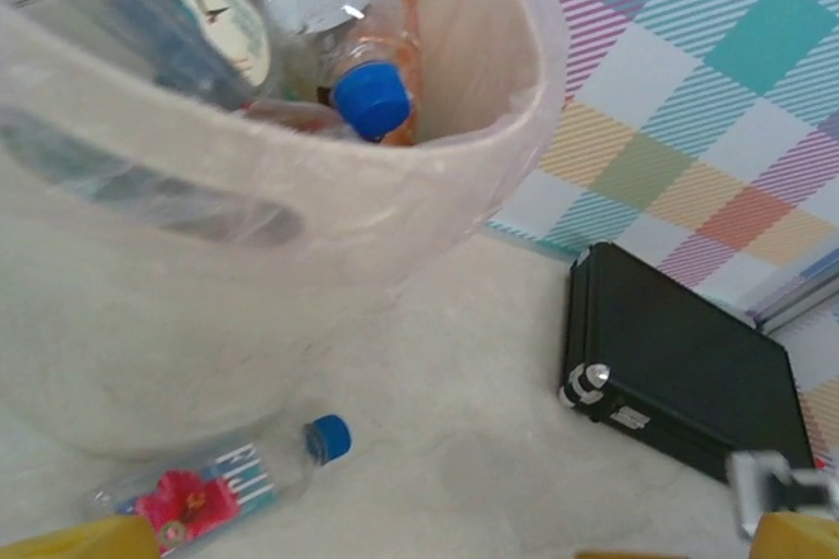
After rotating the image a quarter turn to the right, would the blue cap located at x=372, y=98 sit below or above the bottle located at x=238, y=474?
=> below
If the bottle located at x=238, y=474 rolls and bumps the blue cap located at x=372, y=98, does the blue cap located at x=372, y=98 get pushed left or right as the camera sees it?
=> right
